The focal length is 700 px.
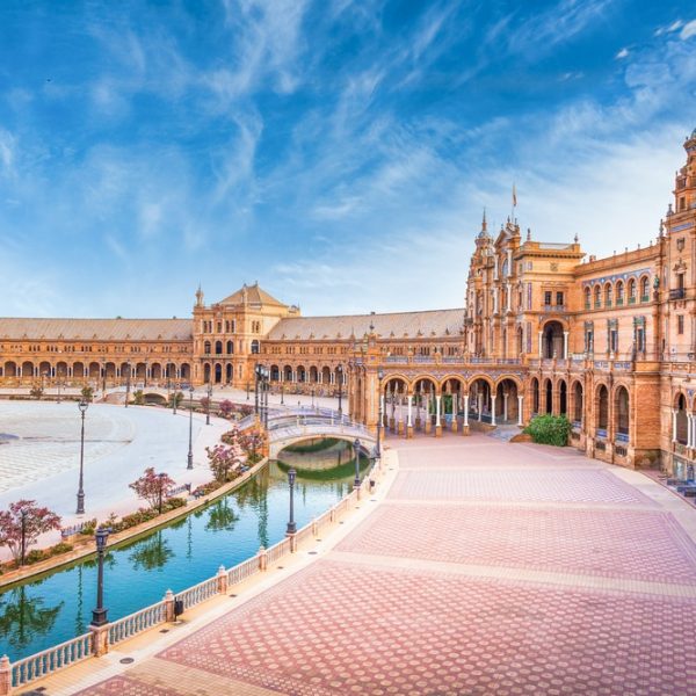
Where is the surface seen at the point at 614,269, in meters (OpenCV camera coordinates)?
(22.60, -6.65, 59.31)

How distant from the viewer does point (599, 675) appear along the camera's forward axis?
16.4 meters

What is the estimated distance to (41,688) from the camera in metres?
15.9

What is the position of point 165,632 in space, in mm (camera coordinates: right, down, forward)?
(-4957, 7726, 18953)

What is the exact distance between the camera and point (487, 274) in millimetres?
73500

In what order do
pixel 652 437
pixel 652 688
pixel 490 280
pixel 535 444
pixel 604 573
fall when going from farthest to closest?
pixel 490 280 > pixel 535 444 > pixel 652 437 > pixel 604 573 > pixel 652 688

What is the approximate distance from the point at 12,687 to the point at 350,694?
7.65 m

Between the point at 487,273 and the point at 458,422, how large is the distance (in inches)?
662

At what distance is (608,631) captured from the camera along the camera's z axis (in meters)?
19.0

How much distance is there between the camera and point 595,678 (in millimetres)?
16281

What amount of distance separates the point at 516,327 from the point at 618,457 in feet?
75.5

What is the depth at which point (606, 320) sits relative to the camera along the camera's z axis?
60938 mm

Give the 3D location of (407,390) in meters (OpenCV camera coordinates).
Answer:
(5.34, 3.79, 62.47)

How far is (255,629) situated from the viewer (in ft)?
62.5

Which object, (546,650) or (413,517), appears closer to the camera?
(546,650)

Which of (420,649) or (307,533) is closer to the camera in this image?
(420,649)

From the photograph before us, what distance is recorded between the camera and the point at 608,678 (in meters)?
16.3

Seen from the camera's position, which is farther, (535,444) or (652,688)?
(535,444)

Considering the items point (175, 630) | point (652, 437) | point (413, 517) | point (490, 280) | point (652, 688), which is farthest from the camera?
point (490, 280)

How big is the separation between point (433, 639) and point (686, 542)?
14.5 meters

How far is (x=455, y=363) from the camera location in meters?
63.3

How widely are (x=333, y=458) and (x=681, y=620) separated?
39685 mm

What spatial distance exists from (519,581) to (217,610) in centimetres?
977
